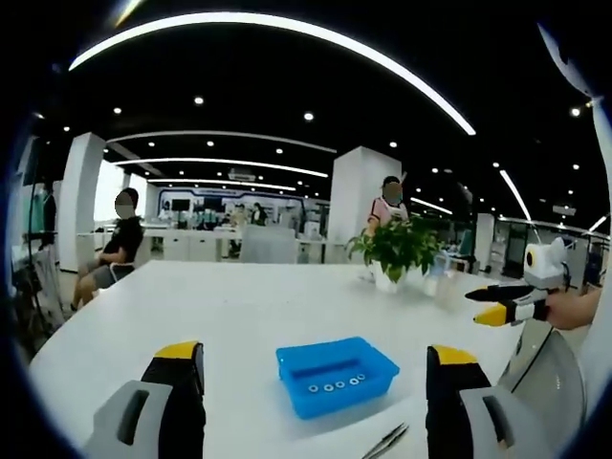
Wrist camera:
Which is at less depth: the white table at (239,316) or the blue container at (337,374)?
blue container
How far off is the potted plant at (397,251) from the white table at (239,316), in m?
0.57
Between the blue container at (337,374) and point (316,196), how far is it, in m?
4.96
